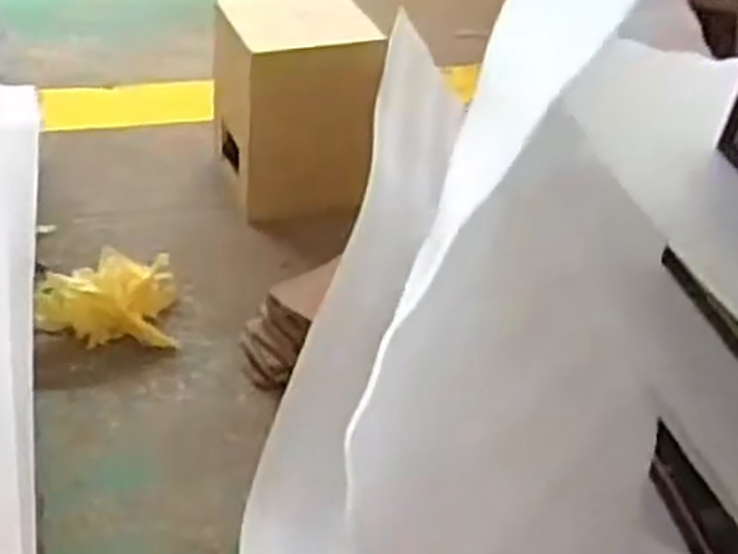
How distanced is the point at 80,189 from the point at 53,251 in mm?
213

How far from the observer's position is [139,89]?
1736 mm

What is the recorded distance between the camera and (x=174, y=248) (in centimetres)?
151.1

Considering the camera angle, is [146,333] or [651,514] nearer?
[651,514]

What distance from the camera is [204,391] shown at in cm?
117.3

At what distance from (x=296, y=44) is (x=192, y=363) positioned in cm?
46.3

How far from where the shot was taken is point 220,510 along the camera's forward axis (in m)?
1.06

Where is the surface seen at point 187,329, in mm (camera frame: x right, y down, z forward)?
(-247, 71, 1287)

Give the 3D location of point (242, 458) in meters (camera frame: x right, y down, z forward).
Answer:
(-0.150, 0.215, 1.111)

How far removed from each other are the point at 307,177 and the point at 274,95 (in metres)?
0.13

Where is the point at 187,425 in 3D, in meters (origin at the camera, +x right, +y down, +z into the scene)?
(-0.219, 0.179, 1.135)

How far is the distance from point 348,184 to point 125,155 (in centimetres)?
51.2

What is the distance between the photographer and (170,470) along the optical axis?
1.09 metres

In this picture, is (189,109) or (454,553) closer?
(454,553)

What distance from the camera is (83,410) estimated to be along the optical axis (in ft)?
3.83

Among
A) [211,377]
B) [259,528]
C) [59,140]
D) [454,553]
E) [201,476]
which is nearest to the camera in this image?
[454,553]

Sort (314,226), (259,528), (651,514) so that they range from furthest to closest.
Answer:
1. (314,226)
2. (651,514)
3. (259,528)

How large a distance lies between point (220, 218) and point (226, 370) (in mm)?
347

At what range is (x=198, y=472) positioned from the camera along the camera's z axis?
3.607 feet

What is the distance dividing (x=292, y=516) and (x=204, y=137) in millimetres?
910

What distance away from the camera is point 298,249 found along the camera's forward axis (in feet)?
4.58

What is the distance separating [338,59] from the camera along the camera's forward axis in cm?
134.8

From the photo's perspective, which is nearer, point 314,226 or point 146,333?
point 146,333
